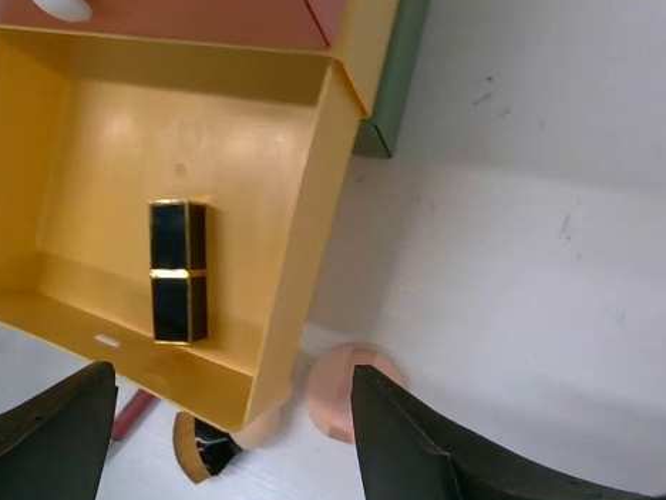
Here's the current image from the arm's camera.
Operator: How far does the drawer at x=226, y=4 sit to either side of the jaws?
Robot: Left 3 mm
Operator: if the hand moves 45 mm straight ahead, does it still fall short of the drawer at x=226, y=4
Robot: Yep
